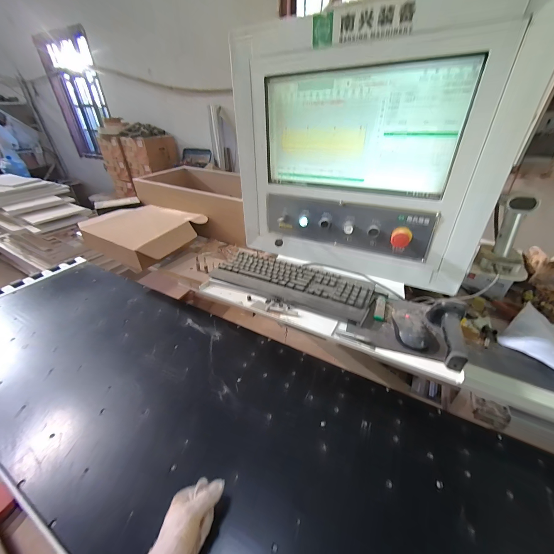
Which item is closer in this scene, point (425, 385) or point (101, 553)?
point (101, 553)

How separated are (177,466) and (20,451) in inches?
14.69

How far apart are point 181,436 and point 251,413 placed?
16.9 cm

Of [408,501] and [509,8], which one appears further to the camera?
[408,501]

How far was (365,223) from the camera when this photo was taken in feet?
2.137

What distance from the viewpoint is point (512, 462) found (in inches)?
21.37

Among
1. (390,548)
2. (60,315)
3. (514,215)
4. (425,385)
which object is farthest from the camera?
(425,385)

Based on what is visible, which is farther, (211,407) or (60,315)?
(60,315)

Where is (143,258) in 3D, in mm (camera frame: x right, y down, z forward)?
(-473, -67, 894)

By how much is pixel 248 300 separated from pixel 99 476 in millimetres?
494

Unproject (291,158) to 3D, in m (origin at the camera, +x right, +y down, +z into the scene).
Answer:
(0.039, -0.318, 0.678)

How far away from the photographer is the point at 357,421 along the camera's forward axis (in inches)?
24.28

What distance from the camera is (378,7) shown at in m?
0.452

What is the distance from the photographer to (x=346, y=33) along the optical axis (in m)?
0.491

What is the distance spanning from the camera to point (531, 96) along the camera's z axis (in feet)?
1.371

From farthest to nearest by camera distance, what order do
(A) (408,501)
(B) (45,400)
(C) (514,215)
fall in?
(B) (45,400) → (C) (514,215) → (A) (408,501)

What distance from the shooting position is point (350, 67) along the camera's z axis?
52.2cm

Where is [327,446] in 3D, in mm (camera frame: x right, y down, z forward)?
(114, 384, 570)

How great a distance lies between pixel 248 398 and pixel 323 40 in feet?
2.759

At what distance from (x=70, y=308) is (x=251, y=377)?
821mm

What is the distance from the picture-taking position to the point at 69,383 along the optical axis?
732mm

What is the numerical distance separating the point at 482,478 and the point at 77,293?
56.38 inches

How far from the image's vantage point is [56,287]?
1133mm
